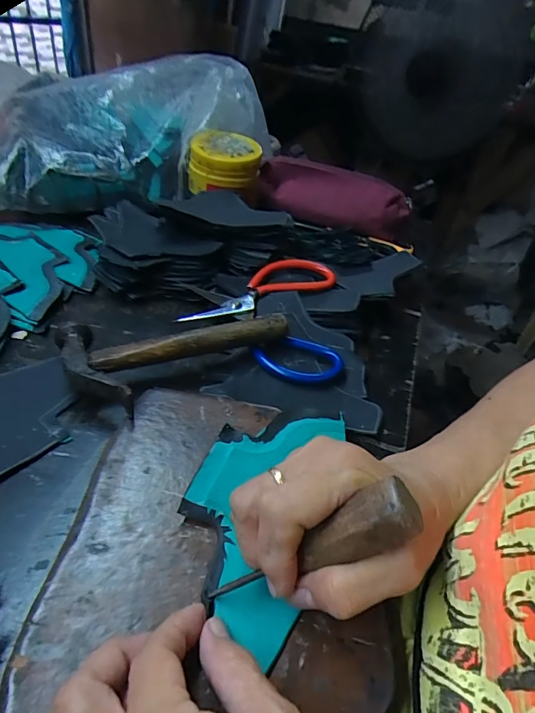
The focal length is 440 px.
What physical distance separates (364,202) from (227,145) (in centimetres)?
20.1

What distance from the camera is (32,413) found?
321 millimetres

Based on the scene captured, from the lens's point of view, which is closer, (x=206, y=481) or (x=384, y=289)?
(x=206, y=481)

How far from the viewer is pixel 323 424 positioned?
0.318 metres

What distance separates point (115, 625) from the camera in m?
0.209

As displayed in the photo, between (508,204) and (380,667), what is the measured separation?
196.5 centimetres

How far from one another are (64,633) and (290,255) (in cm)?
40.9

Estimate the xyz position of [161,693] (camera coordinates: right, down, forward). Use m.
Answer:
(-0.037, 0.119, 0.151)

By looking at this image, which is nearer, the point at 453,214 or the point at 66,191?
the point at 66,191

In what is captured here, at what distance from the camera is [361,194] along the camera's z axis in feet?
1.973

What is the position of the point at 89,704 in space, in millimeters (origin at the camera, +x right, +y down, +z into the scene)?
(-64, 126, 155)

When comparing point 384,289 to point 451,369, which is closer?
point 384,289

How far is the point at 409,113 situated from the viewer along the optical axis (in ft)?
4.340

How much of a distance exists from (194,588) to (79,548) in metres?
0.066

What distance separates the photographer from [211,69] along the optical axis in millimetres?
647

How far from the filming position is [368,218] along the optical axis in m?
0.618

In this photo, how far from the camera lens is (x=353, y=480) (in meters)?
0.194

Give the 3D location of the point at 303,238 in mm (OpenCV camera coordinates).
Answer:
(46, -149, 555)

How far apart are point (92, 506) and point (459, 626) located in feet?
0.667

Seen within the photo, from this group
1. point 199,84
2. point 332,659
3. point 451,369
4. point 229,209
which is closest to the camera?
point 332,659

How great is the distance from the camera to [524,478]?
0.624ft

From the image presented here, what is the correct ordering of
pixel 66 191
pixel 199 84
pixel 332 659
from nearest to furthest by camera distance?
pixel 332 659 < pixel 66 191 < pixel 199 84

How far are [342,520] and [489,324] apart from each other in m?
1.927
